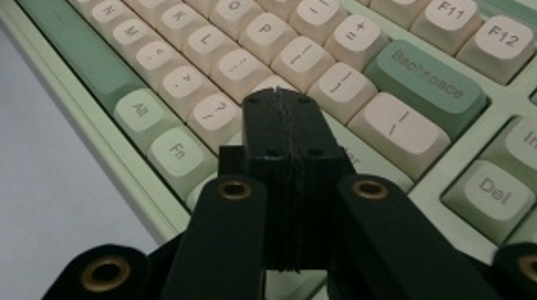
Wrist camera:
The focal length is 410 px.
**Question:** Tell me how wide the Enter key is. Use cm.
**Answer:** Roughly 1.8 cm.

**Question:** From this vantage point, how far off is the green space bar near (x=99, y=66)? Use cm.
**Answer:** 16.4 cm from the camera.

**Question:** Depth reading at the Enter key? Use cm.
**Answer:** Roughly 13.5 cm from the viewpoint.

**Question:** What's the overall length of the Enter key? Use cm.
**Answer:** It's 3.6 cm long.

